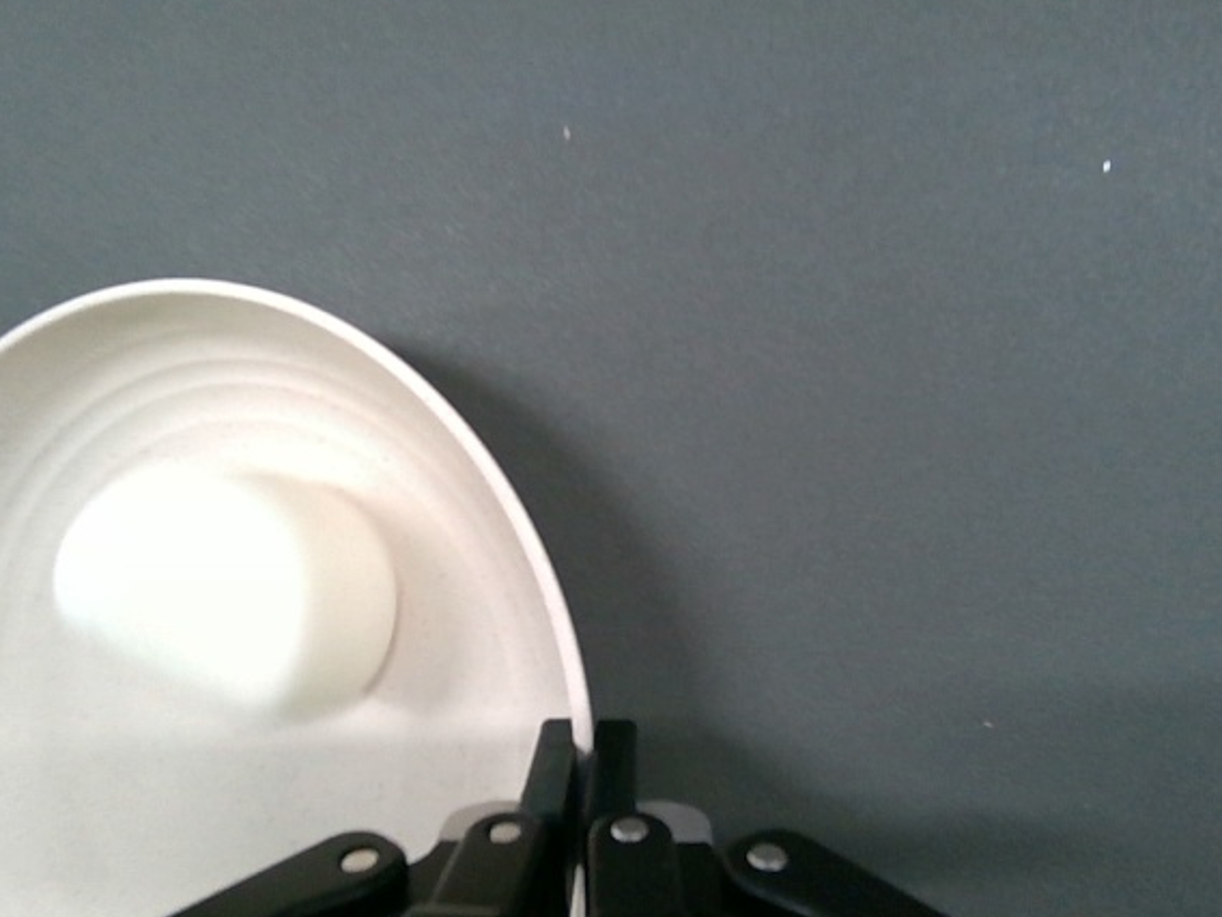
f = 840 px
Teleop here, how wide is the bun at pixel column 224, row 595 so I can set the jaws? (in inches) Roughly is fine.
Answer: Approx. 2 in.
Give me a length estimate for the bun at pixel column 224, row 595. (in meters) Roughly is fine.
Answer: Approx. 0.08 m.
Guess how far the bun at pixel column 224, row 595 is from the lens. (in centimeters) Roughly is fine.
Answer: Approx. 17 cm.
